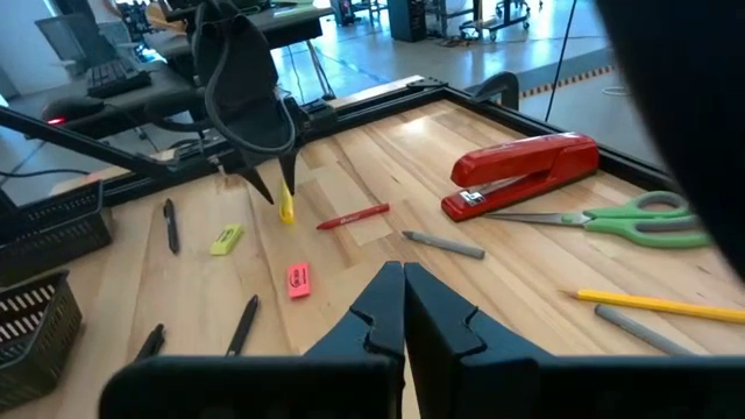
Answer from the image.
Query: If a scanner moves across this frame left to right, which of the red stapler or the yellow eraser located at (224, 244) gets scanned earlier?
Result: The yellow eraser
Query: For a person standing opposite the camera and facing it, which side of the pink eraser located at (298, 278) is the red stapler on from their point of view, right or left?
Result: Left
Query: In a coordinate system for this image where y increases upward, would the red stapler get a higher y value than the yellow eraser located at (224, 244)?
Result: Yes
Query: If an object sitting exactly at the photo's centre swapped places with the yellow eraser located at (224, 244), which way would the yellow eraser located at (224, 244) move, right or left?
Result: Right
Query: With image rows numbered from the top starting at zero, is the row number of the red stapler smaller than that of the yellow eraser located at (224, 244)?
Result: Yes
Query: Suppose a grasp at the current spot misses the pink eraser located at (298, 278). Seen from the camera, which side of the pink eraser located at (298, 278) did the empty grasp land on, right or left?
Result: Right
